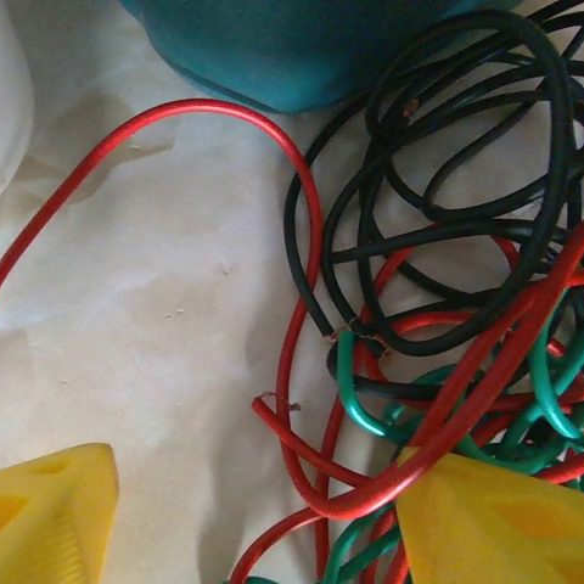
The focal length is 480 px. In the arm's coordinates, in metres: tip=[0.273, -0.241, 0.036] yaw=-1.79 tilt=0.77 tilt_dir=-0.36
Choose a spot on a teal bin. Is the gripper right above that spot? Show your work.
Teal bin: at (274, 55)
Going straight down, the gripper lands at: (244, 465)
Gap right in the picture ≈ 0.002 m
Gap up in the picture ≈ 0.092 m
Picture right, in the arm's axes = (cos(yaw), sin(yaw)) = (cos(-1.79), sin(-1.79)) = (-0.217, -0.976)
Picture up, in the arm's axes = (-sin(yaw), cos(yaw)) = (0.976, -0.217)
Move = gap right × picture right + gap up × picture up = 0.002 × (-0.217, -0.976) + 0.092 × (0.976, -0.217) = (0.089, -0.022) m
Target = tip + move = (0.273, -0.241) + (0.089, -0.022) = (0.362, -0.263) m
Length of the move = √(0.089² + (-0.022)²) = 0.092 m
Lined up (within 0.02 m)? 0.092 ≥ 0.02, so no
